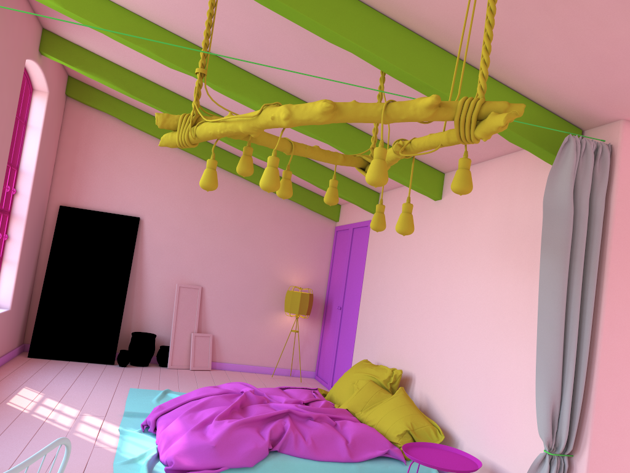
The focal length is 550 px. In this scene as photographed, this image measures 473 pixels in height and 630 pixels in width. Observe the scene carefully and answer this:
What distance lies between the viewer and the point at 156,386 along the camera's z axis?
6991 mm

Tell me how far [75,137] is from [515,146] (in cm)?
652

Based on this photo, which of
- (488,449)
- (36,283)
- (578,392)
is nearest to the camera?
(578,392)

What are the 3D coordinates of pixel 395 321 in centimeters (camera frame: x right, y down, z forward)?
(94, 92, 640)

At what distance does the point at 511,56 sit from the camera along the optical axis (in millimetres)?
3345

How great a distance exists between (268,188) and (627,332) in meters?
2.52

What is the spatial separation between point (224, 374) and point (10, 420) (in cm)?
379

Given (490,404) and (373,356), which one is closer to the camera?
(490,404)

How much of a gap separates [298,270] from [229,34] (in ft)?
16.5

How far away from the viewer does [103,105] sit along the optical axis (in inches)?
325

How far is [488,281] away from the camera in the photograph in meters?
4.69

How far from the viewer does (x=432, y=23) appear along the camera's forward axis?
11.0 feet

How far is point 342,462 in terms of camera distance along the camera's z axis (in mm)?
4471

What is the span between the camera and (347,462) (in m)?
4.49

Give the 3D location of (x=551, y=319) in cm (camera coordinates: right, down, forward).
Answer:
(150, 49, 346)

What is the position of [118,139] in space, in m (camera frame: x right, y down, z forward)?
(-3.03, -1.59, 8.42)

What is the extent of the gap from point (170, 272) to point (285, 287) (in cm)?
186

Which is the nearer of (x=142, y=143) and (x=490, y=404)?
(x=490, y=404)

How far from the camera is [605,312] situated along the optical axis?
3.43 m

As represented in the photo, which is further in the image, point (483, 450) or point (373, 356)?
point (373, 356)

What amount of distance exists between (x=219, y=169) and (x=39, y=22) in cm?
328

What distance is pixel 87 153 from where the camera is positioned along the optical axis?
327 inches

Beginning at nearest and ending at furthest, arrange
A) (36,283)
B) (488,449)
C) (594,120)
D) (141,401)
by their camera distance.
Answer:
1. (594,120)
2. (488,449)
3. (141,401)
4. (36,283)
